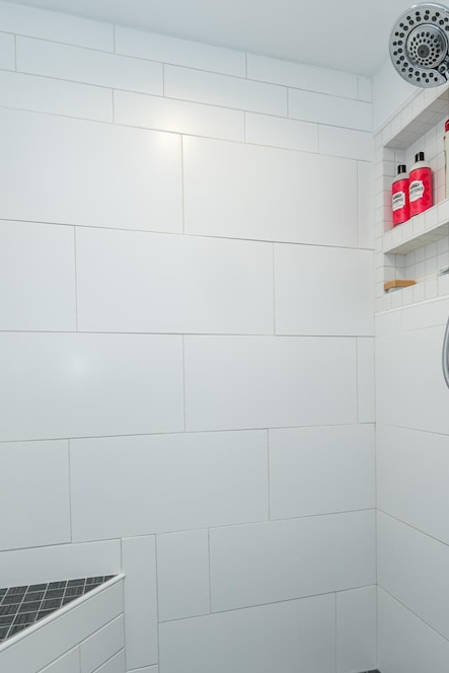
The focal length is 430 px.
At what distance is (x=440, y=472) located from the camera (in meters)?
1.13

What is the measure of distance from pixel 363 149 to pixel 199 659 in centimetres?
169

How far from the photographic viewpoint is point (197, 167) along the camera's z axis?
1338 mm

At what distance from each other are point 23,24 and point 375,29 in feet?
3.19

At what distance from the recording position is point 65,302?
120cm

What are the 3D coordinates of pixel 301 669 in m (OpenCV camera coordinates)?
(0.25, 1.07, 1.26)

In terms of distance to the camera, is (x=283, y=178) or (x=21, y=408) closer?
(x=21, y=408)

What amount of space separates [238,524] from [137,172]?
3.52 ft

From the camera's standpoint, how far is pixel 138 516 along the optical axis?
1191 mm

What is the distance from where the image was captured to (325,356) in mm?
1391

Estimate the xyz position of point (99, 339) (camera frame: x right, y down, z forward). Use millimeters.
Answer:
(-346, 14, 1214)

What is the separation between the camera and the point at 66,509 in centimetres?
115

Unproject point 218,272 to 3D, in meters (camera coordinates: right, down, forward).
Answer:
(-0.02, -0.18, 1.32)

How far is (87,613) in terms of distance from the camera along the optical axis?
3.39 ft

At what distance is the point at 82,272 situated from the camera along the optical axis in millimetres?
1222

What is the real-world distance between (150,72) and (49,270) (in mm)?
643

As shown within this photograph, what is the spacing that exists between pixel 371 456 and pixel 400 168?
3.05ft

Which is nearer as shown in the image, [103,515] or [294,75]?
[103,515]

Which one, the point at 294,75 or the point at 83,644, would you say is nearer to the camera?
the point at 83,644

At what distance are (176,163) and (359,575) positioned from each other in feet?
4.64

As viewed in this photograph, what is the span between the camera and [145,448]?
3.99ft
